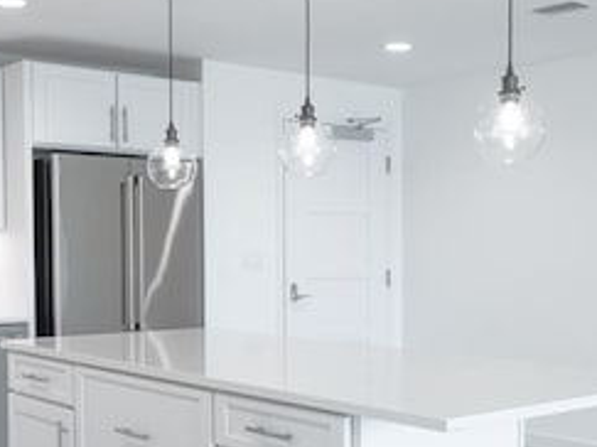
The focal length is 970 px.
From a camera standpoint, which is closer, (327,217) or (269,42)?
(269,42)

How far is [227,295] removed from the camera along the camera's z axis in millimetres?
5808

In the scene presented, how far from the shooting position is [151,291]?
17.6 feet

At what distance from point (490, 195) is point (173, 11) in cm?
251

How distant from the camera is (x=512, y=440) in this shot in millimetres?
2632

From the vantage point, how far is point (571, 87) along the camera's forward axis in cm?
562

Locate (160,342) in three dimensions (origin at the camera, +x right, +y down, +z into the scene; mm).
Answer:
(-511, 447, 3619)

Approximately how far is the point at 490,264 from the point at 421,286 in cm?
66

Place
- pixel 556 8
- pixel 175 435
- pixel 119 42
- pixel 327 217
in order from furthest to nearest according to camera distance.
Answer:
pixel 327 217, pixel 119 42, pixel 556 8, pixel 175 435

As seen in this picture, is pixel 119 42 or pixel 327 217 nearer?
pixel 119 42

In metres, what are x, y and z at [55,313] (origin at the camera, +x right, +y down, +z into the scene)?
(-1.25, 0.47, 5.04)

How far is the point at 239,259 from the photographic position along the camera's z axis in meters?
5.88

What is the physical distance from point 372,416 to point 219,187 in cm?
380

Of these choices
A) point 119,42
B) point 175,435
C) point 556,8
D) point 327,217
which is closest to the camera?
point 175,435

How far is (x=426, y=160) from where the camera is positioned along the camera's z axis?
6601 mm

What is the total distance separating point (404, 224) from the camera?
22.2ft

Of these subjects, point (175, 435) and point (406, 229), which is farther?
point (406, 229)

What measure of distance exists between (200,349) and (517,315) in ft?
9.98

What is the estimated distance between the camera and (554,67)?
18.7 feet

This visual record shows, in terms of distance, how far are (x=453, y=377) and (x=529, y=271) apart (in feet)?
11.1

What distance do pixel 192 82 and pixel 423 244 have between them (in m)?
1.94

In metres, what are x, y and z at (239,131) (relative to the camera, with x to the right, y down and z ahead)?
(-0.35, -0.55, 5.94)

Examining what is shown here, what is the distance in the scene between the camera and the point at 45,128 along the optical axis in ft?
16.8
